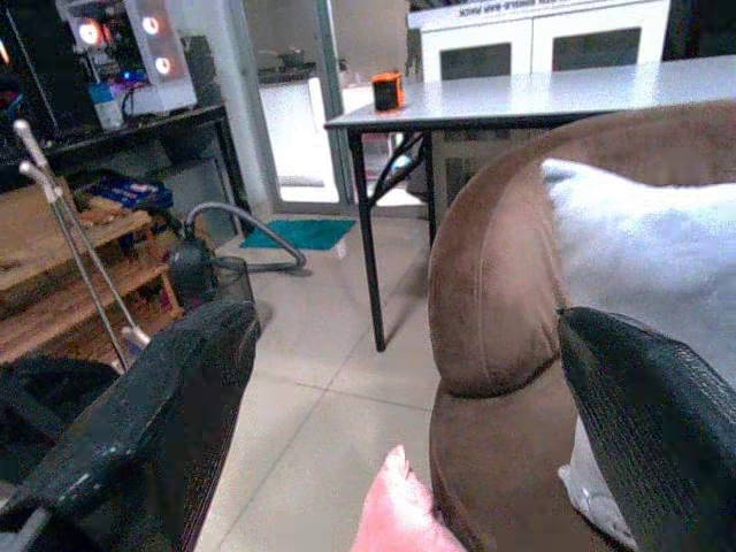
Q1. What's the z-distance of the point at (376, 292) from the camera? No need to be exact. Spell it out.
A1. one hundred thirty-four centimetres

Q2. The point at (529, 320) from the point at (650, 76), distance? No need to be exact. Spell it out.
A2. eighty-two centimetres

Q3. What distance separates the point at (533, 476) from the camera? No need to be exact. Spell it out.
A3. fifty-nine centimetres

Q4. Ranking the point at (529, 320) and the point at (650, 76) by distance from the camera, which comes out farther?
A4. the point at (650, 76)

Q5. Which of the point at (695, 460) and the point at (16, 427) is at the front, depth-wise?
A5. the point at (695, 460)

